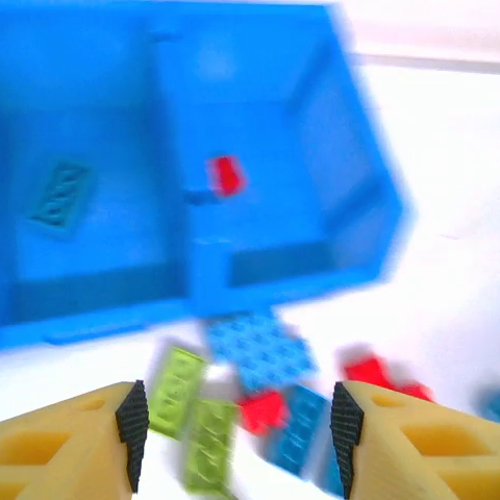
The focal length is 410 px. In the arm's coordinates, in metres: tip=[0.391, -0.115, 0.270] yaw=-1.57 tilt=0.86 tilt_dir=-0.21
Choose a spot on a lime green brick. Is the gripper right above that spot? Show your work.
Lime green brick: at (176, 388)
Going straight down, the gripper lands at: (164, 413)
Offset right in the image: about 0.008 m
Offset up in the image: about 0.019 m
Image right, in the arm's axes = (cos(yaw), sin(yaw)) = (cos(-1.57), sin(-1.57)) = (0.001, -1.000)
Image up, in the arm's axes = (-sin(yaw), cos(yaw)) = (1.000, 0.001)
Move = offset right * image right + offset up * image up = 0.008 * (0.001, -1.000) + 0.019 * (1.000, 0.001) = (0.019, -0.008) m
Target = tip + move = (0.391, -0.115) + (0.019, -0.008) = (0.410, -0.123) m
Length of the move = sqrt(0.019^2 + (-0.008)^2) = 0.021 m
Lined up (within 0.02 m)? 0.021 >= 0.02, so no
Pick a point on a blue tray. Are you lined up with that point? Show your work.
Blue tray: at (72, 119)
Going straight down, the gripper lands at: (164, 413)
Offset right in the image: about -0.101 m
Offset up in the image: about 0.256 m
Image right, in the arm's axes = (cos(yaw), sin(yaw)) = (cos(-1.57), sin(-1.57)) = (0.001, -1.000)
Image up, in the arm's axes = (-sin(yaw), cos(yaw)) = (1.000, 0.001)
Move = offset right * image right + offset up * image up = -0.101 * (0.001, -1.000) + 0.256 * (1.000, 0.001) = (0.256, 0.101) m
Target = tip + move = (0.391, -0.115) + (0.256, 0.101) = (0.647, -0.014) m
Length of the move = sqrt(0.256^2 + 0.101^2) = 0.275 m
Lined up (within 0.02 m)? 0.275 >= 0.02, so no
